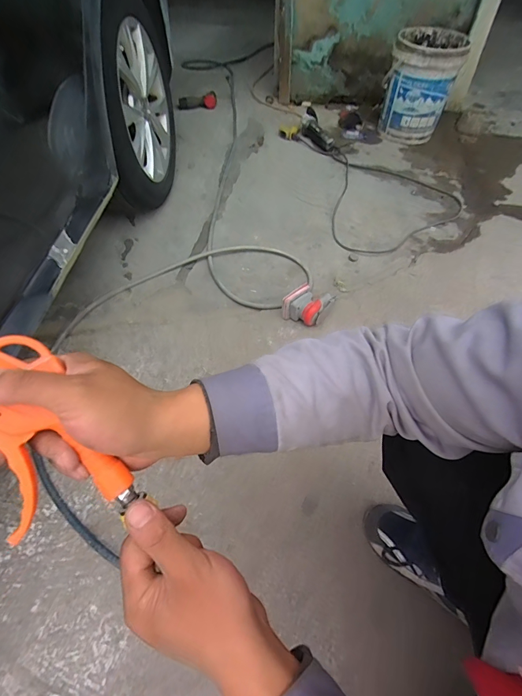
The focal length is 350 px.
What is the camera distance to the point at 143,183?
3.757 feet

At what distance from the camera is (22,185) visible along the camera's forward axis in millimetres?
875

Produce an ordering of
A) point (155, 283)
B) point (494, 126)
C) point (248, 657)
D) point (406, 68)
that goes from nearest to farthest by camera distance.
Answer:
point (248, 657)
point (155, 283)
point (406, 68)
point (494, 126)

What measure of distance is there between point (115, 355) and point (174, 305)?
0.757 feet

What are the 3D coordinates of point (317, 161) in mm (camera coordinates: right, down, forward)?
(247, -812, 1507)

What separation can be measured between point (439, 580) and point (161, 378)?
0.69m

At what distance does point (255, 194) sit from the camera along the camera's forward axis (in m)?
1.39

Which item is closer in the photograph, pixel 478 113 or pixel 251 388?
pixel 251 388

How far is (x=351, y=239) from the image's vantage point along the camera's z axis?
3.892ft

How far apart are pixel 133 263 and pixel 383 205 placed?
0.93 metres

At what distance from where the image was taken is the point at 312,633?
561 mm

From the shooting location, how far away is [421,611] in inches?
21.94

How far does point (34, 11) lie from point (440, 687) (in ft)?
4.15

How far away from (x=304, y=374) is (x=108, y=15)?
44.35 inches

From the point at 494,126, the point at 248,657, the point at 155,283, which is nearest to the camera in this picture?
the point at 248,657

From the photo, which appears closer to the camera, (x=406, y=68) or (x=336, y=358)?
(x=336, y=358)

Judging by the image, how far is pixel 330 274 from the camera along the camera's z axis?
1.11 meters

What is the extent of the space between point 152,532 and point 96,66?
98.7 cm

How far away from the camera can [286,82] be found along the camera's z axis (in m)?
1.88

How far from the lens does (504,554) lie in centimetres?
22.5

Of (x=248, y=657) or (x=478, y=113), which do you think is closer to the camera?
(x=248, y=657)

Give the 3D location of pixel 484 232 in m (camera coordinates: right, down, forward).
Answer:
(0.784, -0.405, 1.219)

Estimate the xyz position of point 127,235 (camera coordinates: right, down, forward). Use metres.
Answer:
(-0.475, -0.403, 1.239)
